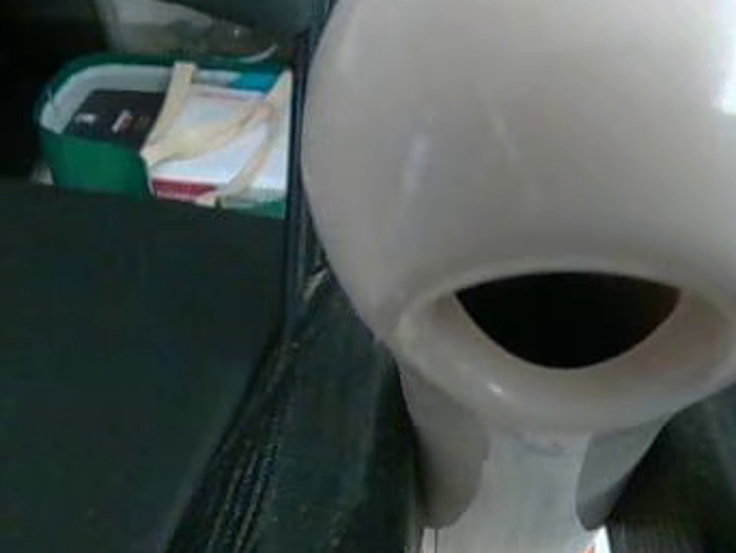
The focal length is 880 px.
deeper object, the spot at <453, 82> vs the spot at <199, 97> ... The spot at <199, 97>.
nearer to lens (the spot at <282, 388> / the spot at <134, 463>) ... The spot at <282, 388>.
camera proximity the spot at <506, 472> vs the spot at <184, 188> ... The spot at <506, 472>.
